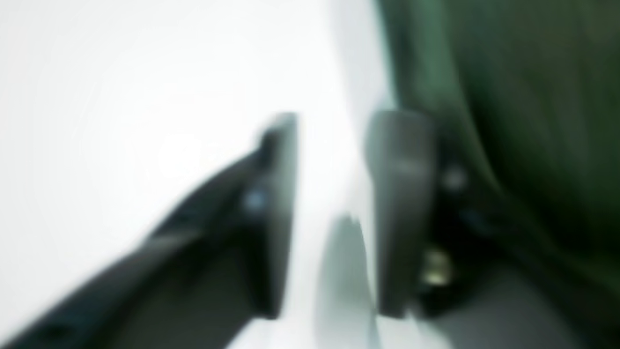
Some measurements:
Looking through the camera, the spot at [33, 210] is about 7 inches away.
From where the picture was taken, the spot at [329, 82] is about 6 inches away.
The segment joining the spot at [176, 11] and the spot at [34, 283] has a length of 4 inches.
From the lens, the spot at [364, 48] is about 6 inches away.
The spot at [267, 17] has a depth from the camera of 7 inches.
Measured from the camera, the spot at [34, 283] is 7 inches away.
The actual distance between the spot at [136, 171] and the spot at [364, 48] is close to 3 inches.
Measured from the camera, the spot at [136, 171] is 7 inches away.
